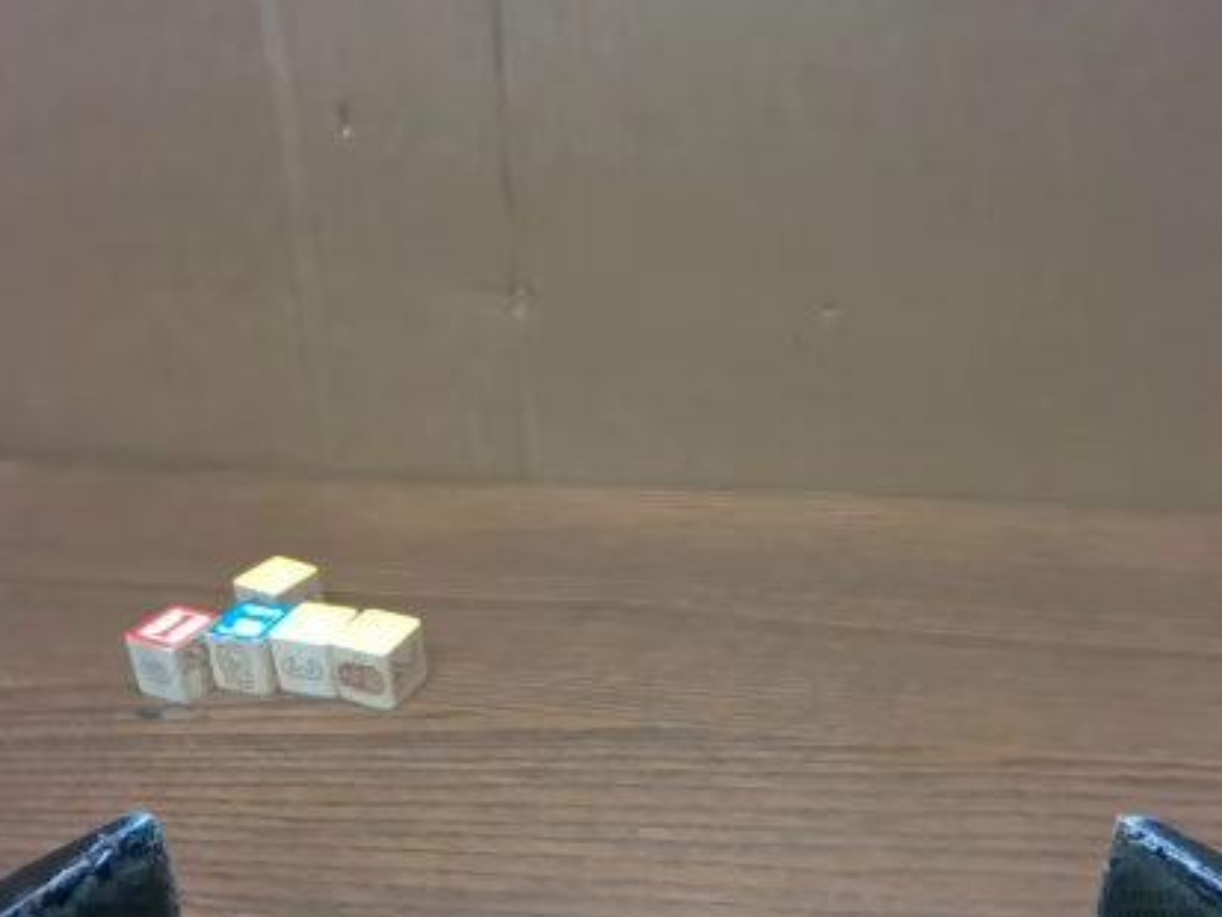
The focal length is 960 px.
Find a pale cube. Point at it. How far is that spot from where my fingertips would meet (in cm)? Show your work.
Where the fingertips would meet: at (628, 869), depth ≈ 9.5 cm
Pale cube: at (241, 634), depth ≈ 42.8 cm
Ahead = object depth − fingertip depth = 42.8 − 9.5 = 33.3 cm
Right of the fingertips ≈ -17.4 cm
Down from the fingertips ≈ 1.8 cm
Straight-line distance = √(ahead² + right² + down²) = √(33.3² + (-17.4)² + 1.8²) = 37.6 cm
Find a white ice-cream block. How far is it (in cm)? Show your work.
Position in the image: (380, 652)
Edge pixels: (380, 610), (380, 705)
Span in pixels = 705 − 610 = 95 px
True span ≈ 4.2 cm
Distance = focal length × true span ÷ span in pixels = 960 × 4.2 ÷ 95 = 42.4 cm
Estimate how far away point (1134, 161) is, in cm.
51.5
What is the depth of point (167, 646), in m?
0.423
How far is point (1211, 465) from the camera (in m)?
0.576
